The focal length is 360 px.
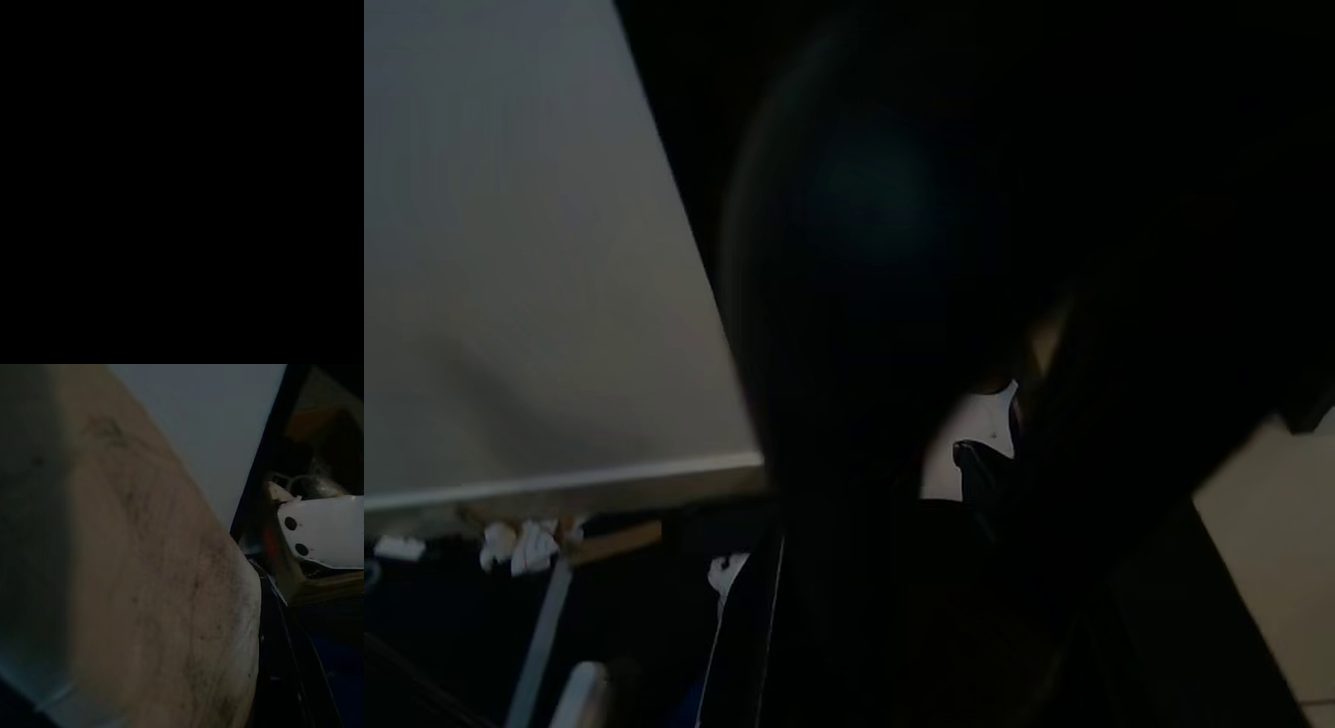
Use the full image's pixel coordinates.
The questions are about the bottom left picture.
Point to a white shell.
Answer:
(344, 532)

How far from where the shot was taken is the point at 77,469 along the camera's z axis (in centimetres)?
6.9

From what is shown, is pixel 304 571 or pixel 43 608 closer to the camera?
pixel 43 608

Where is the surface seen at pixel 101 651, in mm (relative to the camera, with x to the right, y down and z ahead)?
(-16, 20, 68)

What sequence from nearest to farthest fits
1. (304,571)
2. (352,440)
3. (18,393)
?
(18,393) → (304,571) → (352,440)

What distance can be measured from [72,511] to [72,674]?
3.0cm

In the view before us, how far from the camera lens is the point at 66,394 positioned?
0.068m

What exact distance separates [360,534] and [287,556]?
0.198 meters

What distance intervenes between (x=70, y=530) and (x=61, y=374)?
31 mm

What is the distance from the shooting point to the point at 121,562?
0.074 meters

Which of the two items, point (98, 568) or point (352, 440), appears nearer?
point (98, 568)

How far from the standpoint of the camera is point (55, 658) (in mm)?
64

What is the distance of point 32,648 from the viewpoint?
63 mm

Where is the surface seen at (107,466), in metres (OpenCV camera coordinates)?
(-0.016, -0.017, 0.074)

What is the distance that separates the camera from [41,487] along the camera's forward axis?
63 mm

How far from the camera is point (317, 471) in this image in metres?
0.861

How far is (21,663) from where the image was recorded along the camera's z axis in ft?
0.206
